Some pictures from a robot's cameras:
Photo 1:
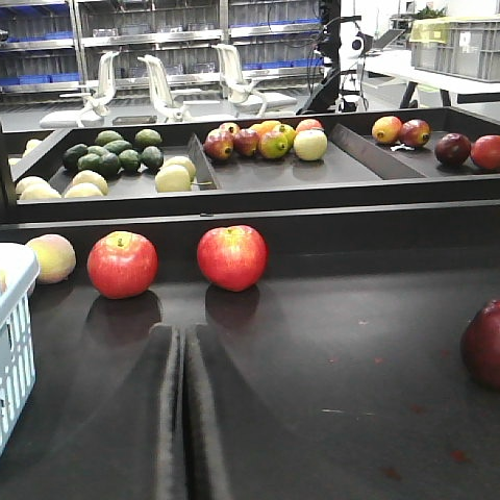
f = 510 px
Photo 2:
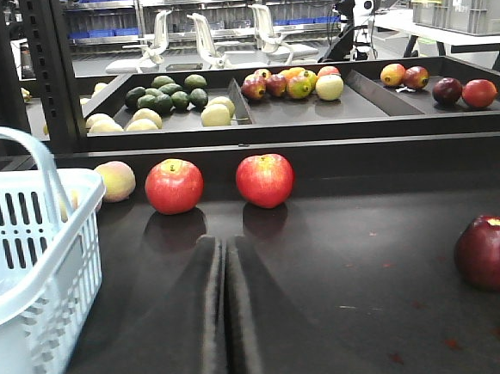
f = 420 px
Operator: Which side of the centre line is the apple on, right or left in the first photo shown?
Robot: left
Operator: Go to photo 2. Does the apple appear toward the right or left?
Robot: left
